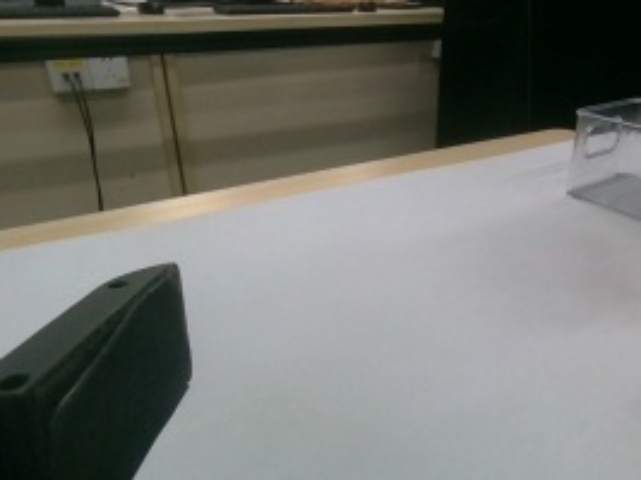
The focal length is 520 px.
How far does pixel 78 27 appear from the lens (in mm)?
1268

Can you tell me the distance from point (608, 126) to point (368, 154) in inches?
57.81

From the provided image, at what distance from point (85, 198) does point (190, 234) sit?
1172 millimetres

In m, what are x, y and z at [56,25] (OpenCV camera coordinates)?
(-0.584, -0.480, 1.243)

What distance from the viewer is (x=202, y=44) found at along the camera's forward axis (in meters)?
1.401

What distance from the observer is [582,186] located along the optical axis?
42.3 centimetres

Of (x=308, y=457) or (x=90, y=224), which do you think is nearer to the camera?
(x=308, y=457)

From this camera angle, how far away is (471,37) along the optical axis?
4.543 ft

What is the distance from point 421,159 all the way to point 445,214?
0.675ft

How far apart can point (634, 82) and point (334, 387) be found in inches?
46.97

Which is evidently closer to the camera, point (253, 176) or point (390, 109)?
point (253, 176)

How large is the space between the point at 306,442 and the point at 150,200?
1.410 m

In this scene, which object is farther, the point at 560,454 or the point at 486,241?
the point at 486,241

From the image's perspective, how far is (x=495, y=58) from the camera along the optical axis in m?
1.413

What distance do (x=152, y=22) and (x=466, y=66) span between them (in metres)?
0.823

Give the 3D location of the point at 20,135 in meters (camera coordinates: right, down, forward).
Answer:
(-0.701, -0.246, 1.316)

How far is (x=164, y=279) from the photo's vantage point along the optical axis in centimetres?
8.6

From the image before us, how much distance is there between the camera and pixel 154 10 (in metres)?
1.547

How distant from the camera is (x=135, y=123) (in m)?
1.432

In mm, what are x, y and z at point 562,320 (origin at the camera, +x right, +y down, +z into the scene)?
(135, 45, 276)

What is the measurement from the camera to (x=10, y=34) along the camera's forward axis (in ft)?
3.947

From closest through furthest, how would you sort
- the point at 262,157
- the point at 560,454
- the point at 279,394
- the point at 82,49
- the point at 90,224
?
the point at 560,454
the point at 279,394
the point at 90,224
the point at 82,49
the point at 262,157

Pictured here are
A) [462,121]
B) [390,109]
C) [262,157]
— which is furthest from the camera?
[390,109]
